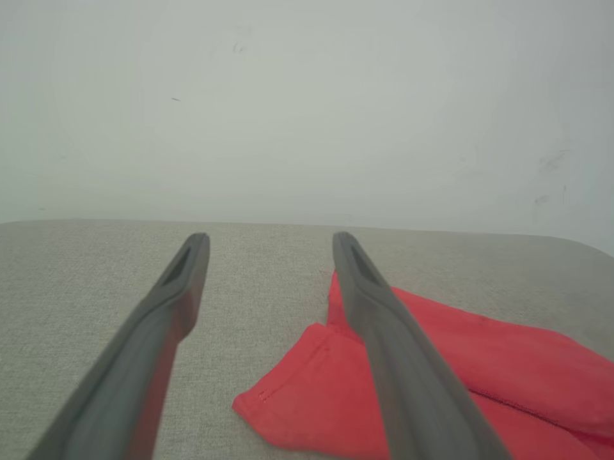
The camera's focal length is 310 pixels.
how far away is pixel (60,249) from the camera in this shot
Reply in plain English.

Around 36.1 centimetres.

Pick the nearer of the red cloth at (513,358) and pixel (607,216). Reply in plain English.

Looks like the red cloth at (513,358).

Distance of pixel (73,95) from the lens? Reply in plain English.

Somewhere near 48.8 centimetres.

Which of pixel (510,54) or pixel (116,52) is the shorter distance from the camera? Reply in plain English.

Should be pixel (116,52).

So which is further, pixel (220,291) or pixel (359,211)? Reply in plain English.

Pixel (359,211) lies farther out.

